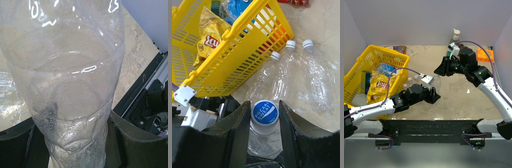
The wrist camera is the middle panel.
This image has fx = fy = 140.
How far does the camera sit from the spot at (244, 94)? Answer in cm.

Maybe 57.9 centimetres.

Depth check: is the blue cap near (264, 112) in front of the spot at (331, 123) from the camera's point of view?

yes

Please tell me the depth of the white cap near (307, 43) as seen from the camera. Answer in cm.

It's roughly 40.9 centimetres from the lens.

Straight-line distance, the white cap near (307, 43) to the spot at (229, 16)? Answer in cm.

That's roughly 25.1 centimetres.

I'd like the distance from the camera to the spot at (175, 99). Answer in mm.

Somewhere near 169 millimetres.

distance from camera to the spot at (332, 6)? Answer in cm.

Somewhere near 41.9 centimetres.

